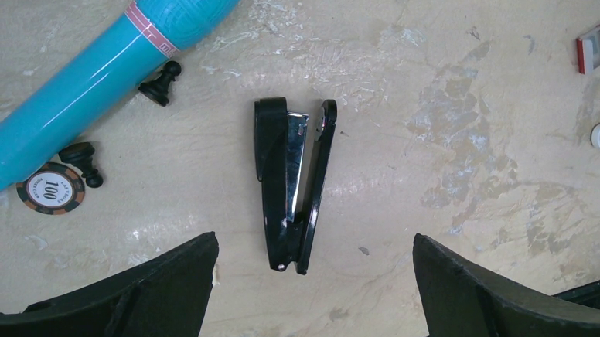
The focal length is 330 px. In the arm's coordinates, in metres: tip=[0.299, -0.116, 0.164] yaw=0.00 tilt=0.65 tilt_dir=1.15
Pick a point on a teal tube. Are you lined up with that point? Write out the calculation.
Teal tube: at (100, 76)
Where the gripper would land if it went straight down: (274, 177)
Error right in the image ~ -0.108 m
Error up in the image ~ 0.074 m
Image right, in the arm's axes = (cos(yaw), sin(yaw)) = (cos(0.00), sin(0.00)) = (1.000, 0.000)
Image up, in the arm's axes = (-sin(yaw), cos(yaw)) = (0.000, 1.000)
Move = error right * image right + error up * image up = -0.108 * (1.000, 0.000) + 0.074 * (0.000, 1.000) = (-0.108, 0.074) m
Target = tip + move = (0.299, -0.116) + (-0.108, 0.074) = (0.191, -0.042) m
Length of the move = sqrt((-0.108)**2 + 0.074**2) = 0.131 m
Lined up (within 0.02 m)? 0.131 >= 0.02, so no
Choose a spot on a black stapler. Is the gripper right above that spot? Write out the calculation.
Black stapler: at (290, 183)
Where the gripper would land if it went straight down: (274, 177)
Error right in the image ~ 0.013 m
Error up in the image ~ -0.007 m
Image right, in the arm's axes = (cos(yaw), sin(yaw)) = (cos(0.00), sin(0.00)) = (1.000, 0.000)
Image up, in the arm's axes = (-sin(yaw), cos(yaw)) = (0.000, 1.000)
Move = error right * image right + error up * image up = 0.013 * (1.000, 0.000) + (-0.007) * (0.000, 1.000) = (0.013, -0.007) m
Target = tip + move = (0.299, -0.116) + (0.013, -0.007) = (0.312, -0.123) m
Length of the move = sqrt(0.013**2 + (-0.007)**2) = 0.015 m
Lined up (within 0.02 m)? 0.015 < 0.02, so yes
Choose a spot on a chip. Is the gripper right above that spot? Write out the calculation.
Chip: at (49, 191)
Where the gripper would land if it went straight down: (274, 177)
Error right in the image ~ -0.162 m
Error up in the image ~ -0.006 m
Image right, in the arm's axes = (cos(yaw), sin(yaw)) = (cos(0.00), sin(0.00)) = (1.000, 0.000)
Image up, in the arm's axes = (-sin(yaw), cos(yaw)) = (0.000, 1.000)
Move = error right * image right + error up * image up = -0.162 * (1.000, 0.000) + (-0.006) * (0.000, 1.000) = (-0.162, -0.006) m
Target = tip + move = (0.299, -0.116) + (-0.162, -0.006) = (0.137, -0.122) m
Length of the move = sqrt((-0.162)**2 + (-0.006)**2) = 0.162 m
Lined up (within 0.02 m)? 0.162 >= 0.02, so no
